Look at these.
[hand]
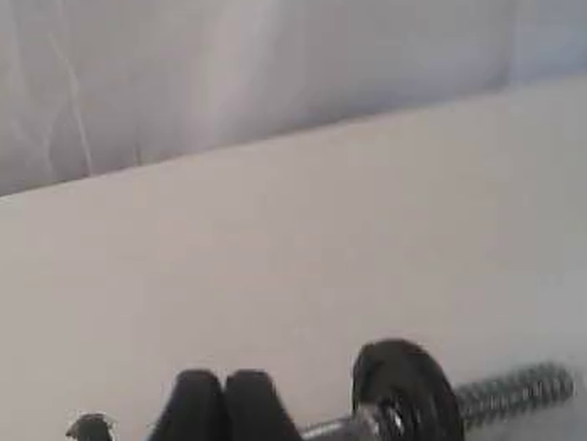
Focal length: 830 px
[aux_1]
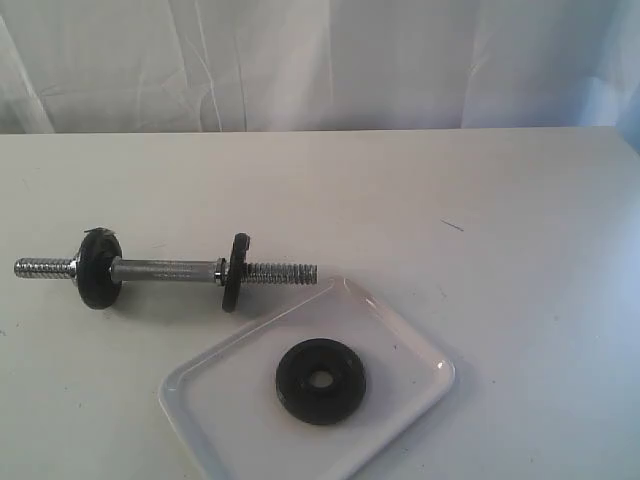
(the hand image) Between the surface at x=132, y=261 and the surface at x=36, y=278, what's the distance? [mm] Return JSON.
{"value_mm": 76}
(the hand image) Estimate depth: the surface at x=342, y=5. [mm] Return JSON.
{"value_mm": 796}
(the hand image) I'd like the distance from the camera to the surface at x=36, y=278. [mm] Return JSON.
{"value_mm": 630}
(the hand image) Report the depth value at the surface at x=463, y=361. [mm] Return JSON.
{"value_mm": 562}
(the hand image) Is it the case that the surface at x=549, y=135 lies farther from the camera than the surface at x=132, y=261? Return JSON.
{"value": true}
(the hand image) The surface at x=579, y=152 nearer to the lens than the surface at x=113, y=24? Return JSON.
{"value": false}
